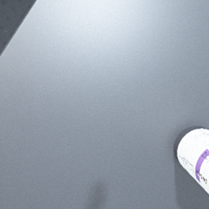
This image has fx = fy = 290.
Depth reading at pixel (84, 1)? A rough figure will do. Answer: 0.33 metres.
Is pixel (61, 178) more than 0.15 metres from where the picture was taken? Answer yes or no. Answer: Yes.
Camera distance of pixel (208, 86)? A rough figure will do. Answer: 0.38 metres.
